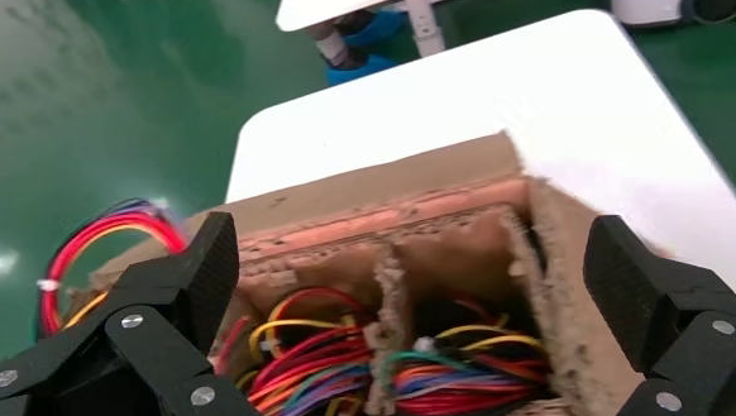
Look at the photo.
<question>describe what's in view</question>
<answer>Two black gripper fingers are over a worn cardboard box with compartments of bundled colored wires, next to a white tabletop on a green floor, with someone's feet in blue footwear in the background.</answer>
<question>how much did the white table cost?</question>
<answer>Can't tell from a photo.</answer>
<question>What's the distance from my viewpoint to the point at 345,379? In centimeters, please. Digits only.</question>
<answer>23.5</answer>
